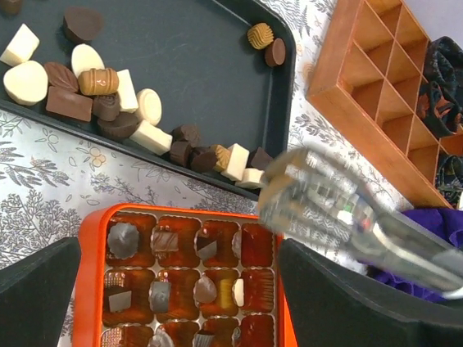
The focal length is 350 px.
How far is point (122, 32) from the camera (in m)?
0.340
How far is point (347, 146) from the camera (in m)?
0.517
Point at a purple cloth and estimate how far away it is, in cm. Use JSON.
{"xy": [456, 225], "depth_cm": 53.9}
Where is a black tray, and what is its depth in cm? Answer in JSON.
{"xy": [174, 40], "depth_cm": 37.2}
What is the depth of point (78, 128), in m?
0.283
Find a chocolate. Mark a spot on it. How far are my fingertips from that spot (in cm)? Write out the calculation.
Where the fingertips would meet: at (179, 244), depth: about 14.9 cm
Chocolate: at (82, 18), depth: about 30.5 cm
Ahead = object depth - fingertip depth = 30.5 - 14.9 = 15.6 cm
Right of the fingertips: about -8.7 cm
Down from the fingertips: about -17.7 cm
Straight-line distance = sqrt(ahead^2 + right^2 + down^2) = sqrt(15.6^2 + (-8.7)^2 + (-17.7)^2) = 25.1 cm
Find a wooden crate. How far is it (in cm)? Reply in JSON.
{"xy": [367, 77], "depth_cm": 51.0}
